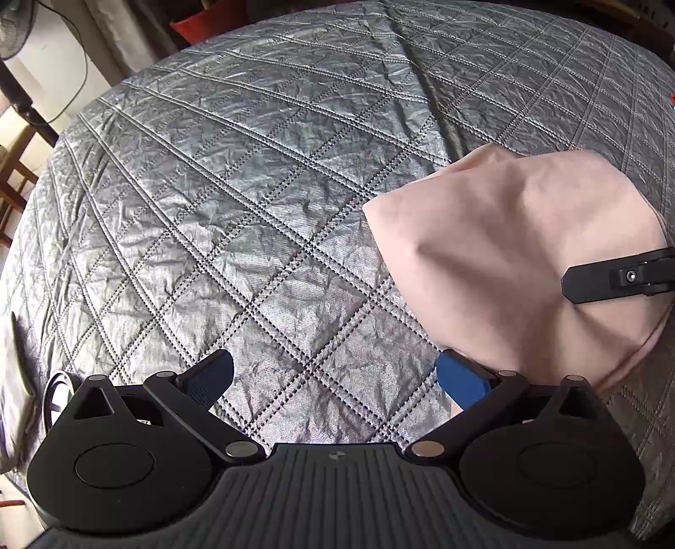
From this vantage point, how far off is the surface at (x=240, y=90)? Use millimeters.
Its depth is about 283 mm.
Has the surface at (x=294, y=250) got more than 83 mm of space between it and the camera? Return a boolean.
true
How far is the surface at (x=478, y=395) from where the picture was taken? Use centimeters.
Depth: 9.9 cm.
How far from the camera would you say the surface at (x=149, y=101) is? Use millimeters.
Roughly 328 mm from the viewpoint.
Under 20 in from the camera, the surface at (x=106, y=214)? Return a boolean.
true
